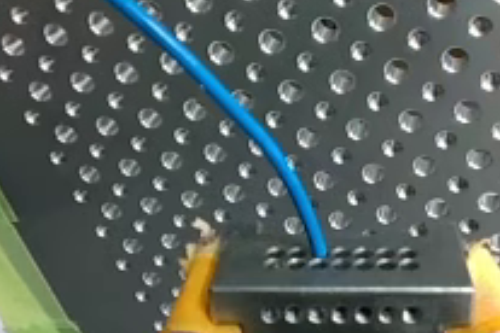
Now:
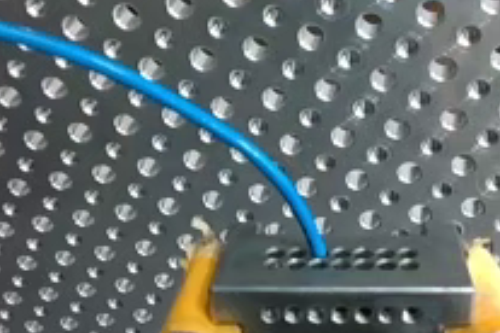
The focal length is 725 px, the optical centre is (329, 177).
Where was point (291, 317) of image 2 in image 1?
moved
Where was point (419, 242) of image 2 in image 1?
on the gripper
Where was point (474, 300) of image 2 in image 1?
on the gripper
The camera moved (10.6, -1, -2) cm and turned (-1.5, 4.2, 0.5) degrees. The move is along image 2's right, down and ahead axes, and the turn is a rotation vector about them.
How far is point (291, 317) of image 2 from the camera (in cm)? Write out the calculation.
Same point in image 1: it moved, so can't triangulate
Depth by eye: about 11.6 cm
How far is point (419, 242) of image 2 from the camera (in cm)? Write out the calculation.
Same point in image 1: it moves with the camera, so can't triangulate
Depth by eye: about 12.4 cm
